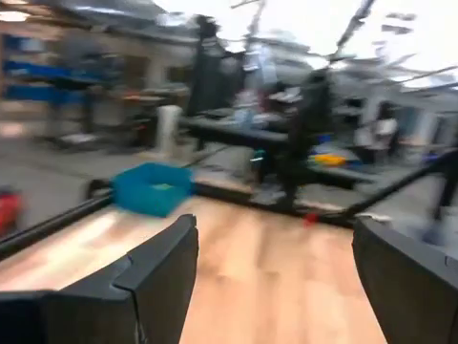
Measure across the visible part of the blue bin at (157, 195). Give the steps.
Physical size ≈ 17.7 cm
Edges: (112, 182), (190, 195)
Size in the image = √((190 − 112)² + (195 − 182)²) = 79 px
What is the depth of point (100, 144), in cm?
433.0
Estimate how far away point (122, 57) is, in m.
4.323
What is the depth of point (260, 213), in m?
0.741
